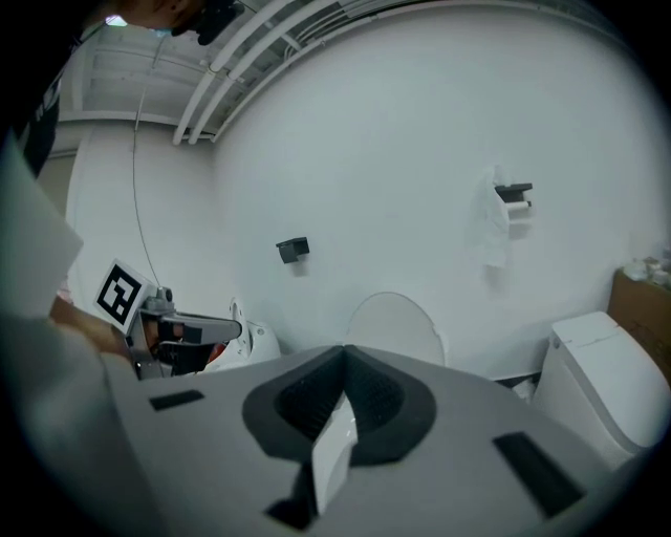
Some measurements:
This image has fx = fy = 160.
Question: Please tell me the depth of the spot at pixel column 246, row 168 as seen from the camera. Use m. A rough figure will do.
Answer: 1.12 m

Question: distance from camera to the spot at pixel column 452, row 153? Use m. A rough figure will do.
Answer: 0.52 m

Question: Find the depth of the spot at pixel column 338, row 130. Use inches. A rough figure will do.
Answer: 28 in

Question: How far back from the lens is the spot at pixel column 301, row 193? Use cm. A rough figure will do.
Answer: 92 cm

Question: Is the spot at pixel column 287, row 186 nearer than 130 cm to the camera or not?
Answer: yes

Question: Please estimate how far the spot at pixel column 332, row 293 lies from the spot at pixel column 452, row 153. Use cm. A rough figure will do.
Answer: 97 cm

